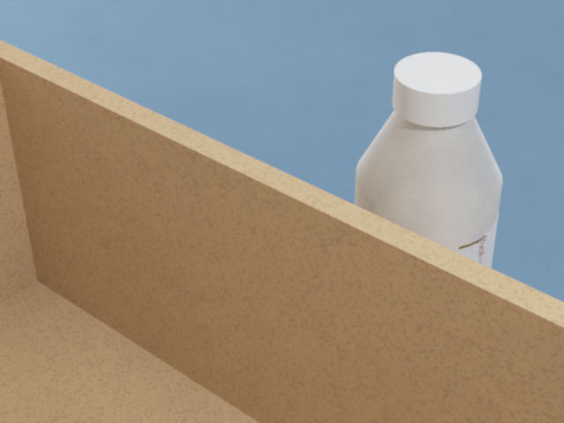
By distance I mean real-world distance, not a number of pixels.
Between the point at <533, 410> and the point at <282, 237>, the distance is 9.9 cm.
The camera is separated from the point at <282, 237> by 35.5 cm.
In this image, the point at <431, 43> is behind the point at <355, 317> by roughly 34.1 cm.
